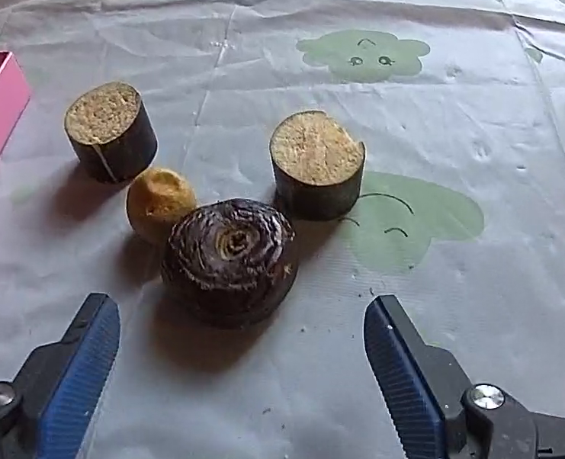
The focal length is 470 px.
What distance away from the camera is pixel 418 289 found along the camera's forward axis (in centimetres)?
15.3

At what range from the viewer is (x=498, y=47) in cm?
22.3

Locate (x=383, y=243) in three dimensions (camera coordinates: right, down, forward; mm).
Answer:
(36, 5, 164)

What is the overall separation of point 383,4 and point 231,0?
0.092 meters

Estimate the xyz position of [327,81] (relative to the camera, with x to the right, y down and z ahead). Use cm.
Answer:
(2.2, -6.9, 21.4)

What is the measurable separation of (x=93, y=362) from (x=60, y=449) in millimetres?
26

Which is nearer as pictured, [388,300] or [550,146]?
[388,300]

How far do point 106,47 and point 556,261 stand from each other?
9.91 inches

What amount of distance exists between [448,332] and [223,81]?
0.154 m

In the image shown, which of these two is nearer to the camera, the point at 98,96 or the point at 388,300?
the point at 388,300

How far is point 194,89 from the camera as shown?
217mm

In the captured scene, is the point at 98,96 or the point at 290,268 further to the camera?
the point at 98,96

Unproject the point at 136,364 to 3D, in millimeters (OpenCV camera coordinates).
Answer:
(-46, 45, 143)

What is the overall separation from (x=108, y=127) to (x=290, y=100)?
0.083m

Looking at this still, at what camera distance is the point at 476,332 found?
142mm

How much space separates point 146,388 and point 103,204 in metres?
0.081

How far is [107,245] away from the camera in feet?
0.559

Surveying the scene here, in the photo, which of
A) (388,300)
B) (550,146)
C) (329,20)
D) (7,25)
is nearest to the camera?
(388,300)

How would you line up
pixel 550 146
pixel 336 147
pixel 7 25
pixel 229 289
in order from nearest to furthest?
pixel 229 289 → pixel 336 147 → pixel 550 146 → pixel 7 25

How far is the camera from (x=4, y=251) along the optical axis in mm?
169

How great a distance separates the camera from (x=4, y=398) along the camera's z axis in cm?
6.9

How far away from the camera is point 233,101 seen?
21.0 centimetres

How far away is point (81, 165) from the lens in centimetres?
19.4
